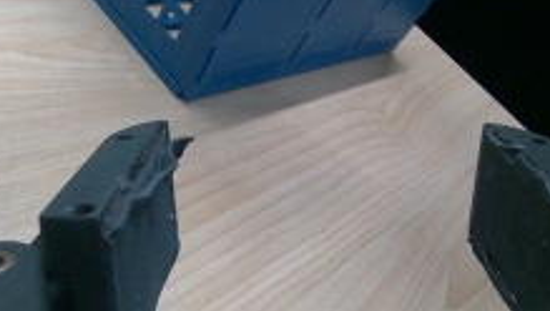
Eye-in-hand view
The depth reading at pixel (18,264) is 7.3 centimetres.
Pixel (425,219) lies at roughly 34.2 centimetres from the camera.
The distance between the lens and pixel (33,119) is 24.9 centimetres.
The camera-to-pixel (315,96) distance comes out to 37.5 centimetres.
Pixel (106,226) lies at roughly 7.5 centimetres from the camera.
